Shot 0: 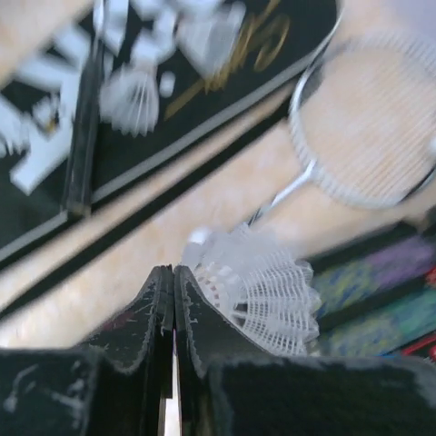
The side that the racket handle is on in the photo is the left.
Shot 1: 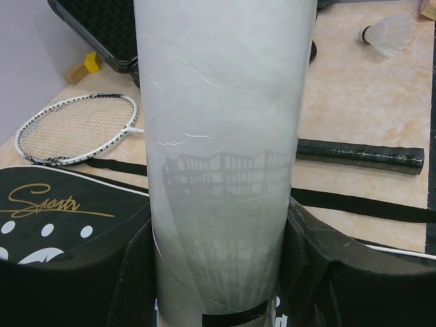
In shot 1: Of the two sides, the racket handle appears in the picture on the right.
